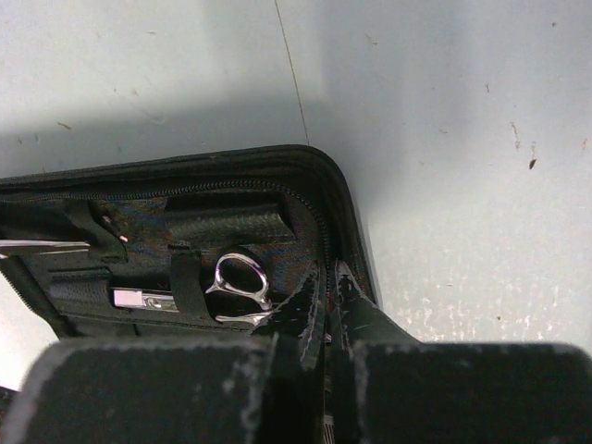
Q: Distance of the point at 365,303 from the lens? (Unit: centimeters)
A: 9.8 cm.
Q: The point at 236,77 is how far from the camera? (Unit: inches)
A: 5.6 in.
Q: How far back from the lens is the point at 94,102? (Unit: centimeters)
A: 17.6 cm.
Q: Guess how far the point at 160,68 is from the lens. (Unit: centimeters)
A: 15.4 cm.
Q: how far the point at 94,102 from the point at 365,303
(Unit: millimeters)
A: 147 mm.
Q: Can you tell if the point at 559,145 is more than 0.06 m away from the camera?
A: Yep.
